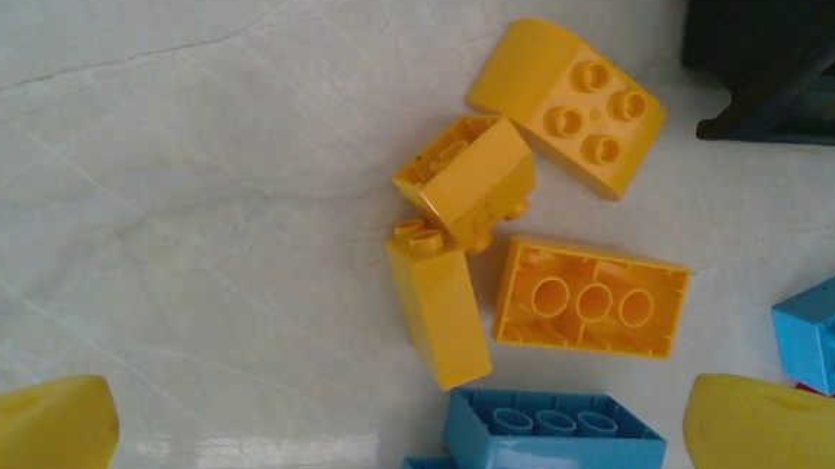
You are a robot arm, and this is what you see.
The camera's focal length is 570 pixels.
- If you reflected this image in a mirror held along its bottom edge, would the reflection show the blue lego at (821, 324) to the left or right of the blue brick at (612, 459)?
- right
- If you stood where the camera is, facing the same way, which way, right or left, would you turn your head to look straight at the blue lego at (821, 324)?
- right
